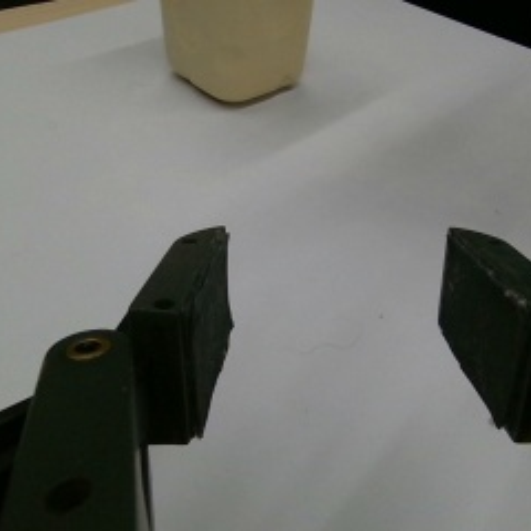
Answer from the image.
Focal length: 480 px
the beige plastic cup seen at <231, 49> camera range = 29.7 centimetres
